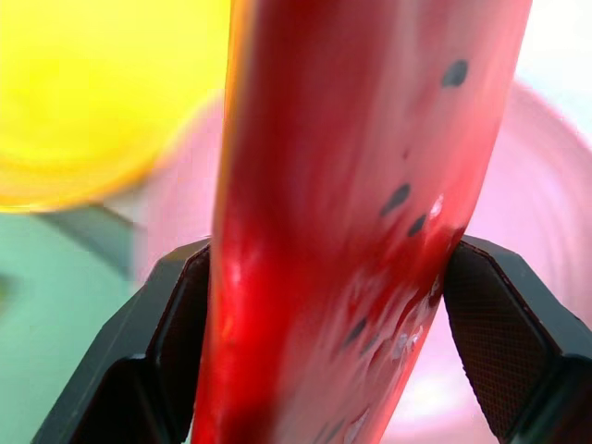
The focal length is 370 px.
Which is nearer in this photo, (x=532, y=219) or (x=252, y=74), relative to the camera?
(x=252, y=74)

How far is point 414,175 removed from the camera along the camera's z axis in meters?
0.06

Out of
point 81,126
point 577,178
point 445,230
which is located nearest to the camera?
point 445,230

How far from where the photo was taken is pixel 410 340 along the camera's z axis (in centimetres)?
9.0

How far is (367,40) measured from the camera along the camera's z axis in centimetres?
5.6

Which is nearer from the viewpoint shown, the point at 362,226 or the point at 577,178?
the point at 362,226

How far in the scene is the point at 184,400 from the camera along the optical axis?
0.07 meters

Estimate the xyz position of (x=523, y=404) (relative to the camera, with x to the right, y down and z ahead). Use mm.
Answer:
(41, 32, 63)

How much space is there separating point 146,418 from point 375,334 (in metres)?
0.05

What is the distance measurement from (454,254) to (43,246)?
186 mm

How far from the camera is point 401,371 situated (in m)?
0.09

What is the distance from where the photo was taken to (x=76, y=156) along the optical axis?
0.19m

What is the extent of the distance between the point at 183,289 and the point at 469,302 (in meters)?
0.06

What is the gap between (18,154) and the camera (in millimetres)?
189

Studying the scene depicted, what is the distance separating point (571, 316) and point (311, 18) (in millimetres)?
66

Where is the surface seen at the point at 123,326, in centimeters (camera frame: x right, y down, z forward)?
(-2.9, 1.8, 6.3)

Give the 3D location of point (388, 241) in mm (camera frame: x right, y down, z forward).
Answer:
(18, 4, 66)

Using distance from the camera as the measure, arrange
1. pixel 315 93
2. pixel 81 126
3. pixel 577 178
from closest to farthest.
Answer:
pixel 315 93 < pixel 577 178 < pixel 81 126

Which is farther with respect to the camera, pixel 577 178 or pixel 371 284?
pixel 577 178

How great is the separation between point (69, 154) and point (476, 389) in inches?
7.99

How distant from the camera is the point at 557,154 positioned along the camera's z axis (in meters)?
0.16

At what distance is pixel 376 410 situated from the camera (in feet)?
0.30
